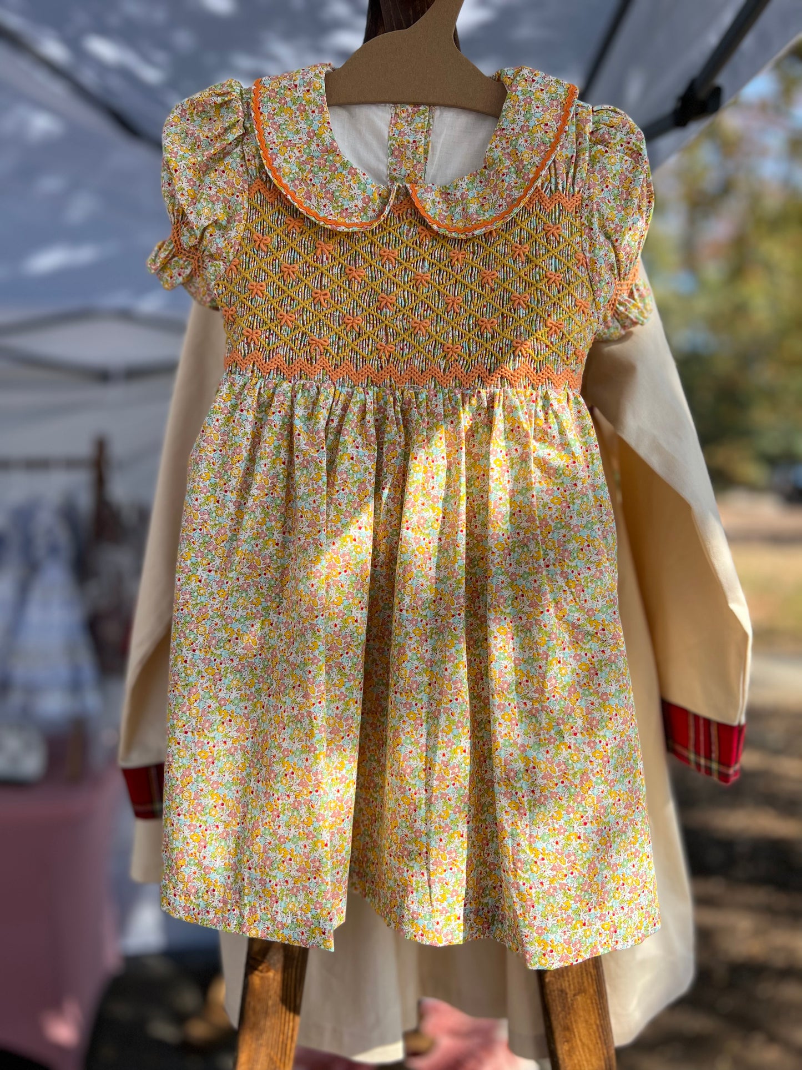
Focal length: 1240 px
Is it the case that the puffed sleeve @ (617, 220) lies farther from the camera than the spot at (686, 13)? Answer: No
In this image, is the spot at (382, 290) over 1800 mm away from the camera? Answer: No
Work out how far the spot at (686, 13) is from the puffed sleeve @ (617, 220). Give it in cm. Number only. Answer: 35.2
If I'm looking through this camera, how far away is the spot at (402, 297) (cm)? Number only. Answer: 77.2
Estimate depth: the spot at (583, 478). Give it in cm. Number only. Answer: 77.3
